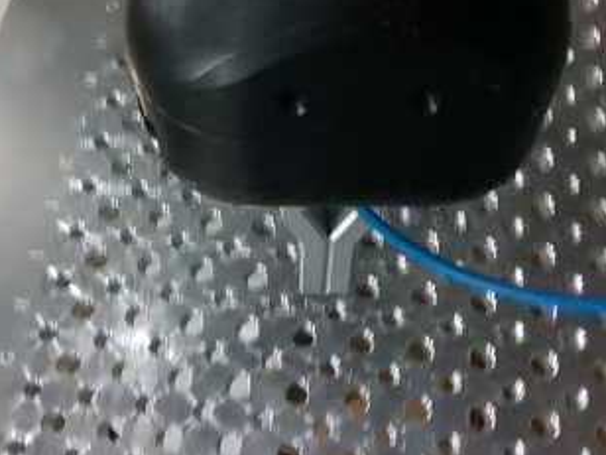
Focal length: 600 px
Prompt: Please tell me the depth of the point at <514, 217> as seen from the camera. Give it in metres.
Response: 0.224 metres

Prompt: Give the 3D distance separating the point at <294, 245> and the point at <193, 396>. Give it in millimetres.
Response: 65 millimetres

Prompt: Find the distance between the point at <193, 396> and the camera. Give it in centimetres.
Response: 20.3 centimetres

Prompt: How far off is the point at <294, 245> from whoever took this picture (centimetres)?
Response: 22.2 centimetres

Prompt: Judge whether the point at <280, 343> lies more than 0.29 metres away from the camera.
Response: no

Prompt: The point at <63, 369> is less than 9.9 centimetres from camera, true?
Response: no

